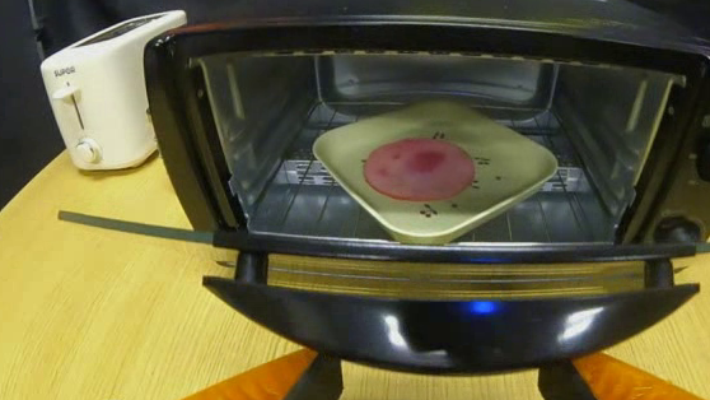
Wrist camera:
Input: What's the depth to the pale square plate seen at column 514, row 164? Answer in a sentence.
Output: Seen from the camera, the pale square plate seen at column 514, row 164 lies at a depth of 268 mm.
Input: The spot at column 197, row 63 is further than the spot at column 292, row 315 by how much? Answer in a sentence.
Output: The spot at column 197, row 63 is more remote from the camera than the spot at column 292, row 315 by 69 mm.
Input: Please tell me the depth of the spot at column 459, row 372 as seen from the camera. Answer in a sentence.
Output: The z-distance from the camera to the spot at column 459, row 372 is 91 mm.
